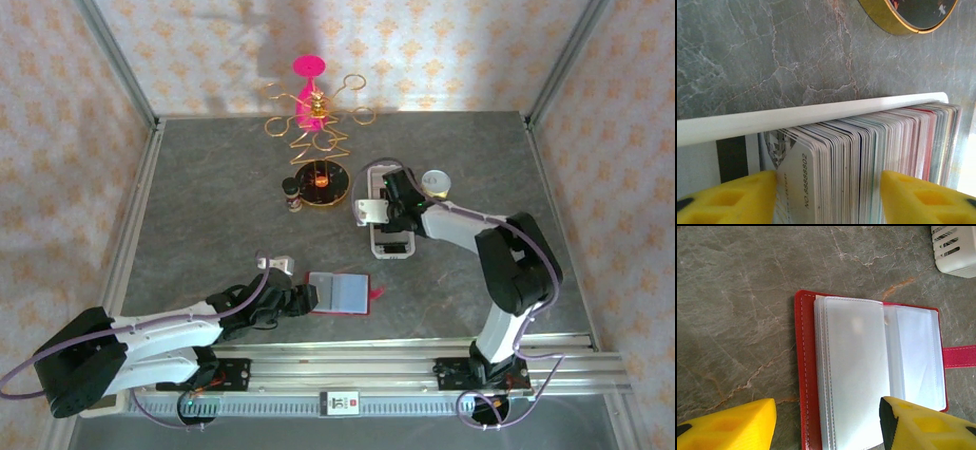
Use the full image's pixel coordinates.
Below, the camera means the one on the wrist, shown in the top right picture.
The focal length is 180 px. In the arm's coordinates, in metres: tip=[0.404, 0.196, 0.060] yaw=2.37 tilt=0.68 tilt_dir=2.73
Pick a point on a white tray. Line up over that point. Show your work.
White tray: at (794, 116)
Going straight down, the gripper lands at: (829, 179)
Error right in the image ≈ -0.018 m
Error up in the image ≈ 0.036 m
Image right, in the arm's axes = (cos(yaw), sin(yaw)) = (cos(2.37), sin(2.37)) = (-0.717, 0.697)
Image up, in the arm's axes = (-sin(yaw), cos(yaw)) = (-0.697, -0.717)
Move = error right · image right + error up · image up = -0.018 · (-0.717, 0.697) + 0.036 · (-0.697, -0.717) = (-0.012, -0.038) m
New position = tip + move = (0.404, 0.196) + (-0.012, -0.038) = (0.392, 0.158) m
Length of the move = √((-0.012)² + (-0.038)²) = 0.040 m
Already lined up (within 0.02 m)? 0.040 ≥ 0.02, so no
